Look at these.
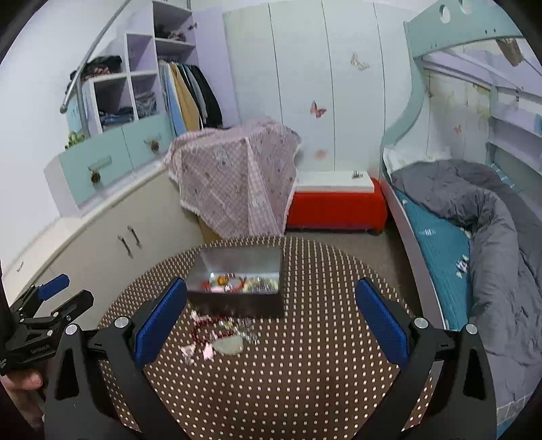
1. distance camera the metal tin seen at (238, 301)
The metal tin seen at (238, 301) is at a depth of 270 millimeters.
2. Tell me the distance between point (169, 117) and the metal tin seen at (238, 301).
Between point (169, 117) and the metal tin seen at (238, 301), the distance is 1215 millimeters.
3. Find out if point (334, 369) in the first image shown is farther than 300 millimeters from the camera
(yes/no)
no
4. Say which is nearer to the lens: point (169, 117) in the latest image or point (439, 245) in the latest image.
Weighing point (169, 117) in the latest image against point (439, 245) in the latest image for camera distance, the nearer is point (439, 245) in the latest image.
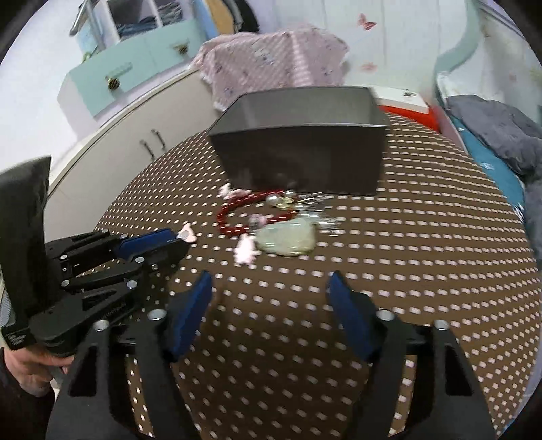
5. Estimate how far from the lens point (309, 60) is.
The estimated depth of point (309, 60) from the camera is 681 millimeters.
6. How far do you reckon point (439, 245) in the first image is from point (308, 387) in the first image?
Point (439, 245) in the first image and point (308, 387) in the first image are 852 millimeters apart.
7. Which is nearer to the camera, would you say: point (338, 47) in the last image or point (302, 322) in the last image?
Weighing point (338, 47) in the last image against point (302, 322) in the last image for camera distance, the nearer is point (302, 322) in the last image.
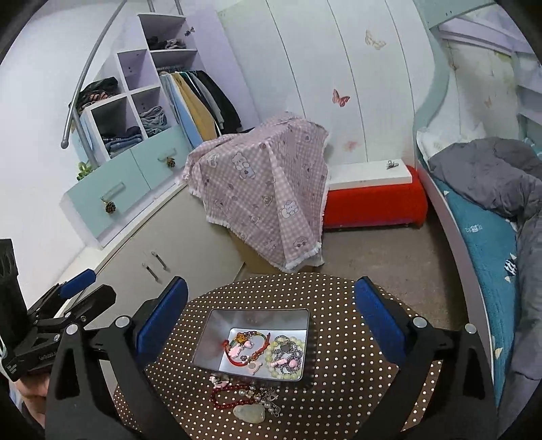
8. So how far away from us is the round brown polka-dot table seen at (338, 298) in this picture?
The round brown polka-dot table seen at (338, 298) sits 299 millimeters from the camera.
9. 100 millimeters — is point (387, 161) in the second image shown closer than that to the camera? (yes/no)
no
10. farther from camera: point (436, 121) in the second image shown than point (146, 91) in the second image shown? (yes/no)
yes
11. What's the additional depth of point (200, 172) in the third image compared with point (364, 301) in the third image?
Relative to the camera, point (200, 172) in the third image is deeper than point (364, 301) in the third image by 904 millimeters.
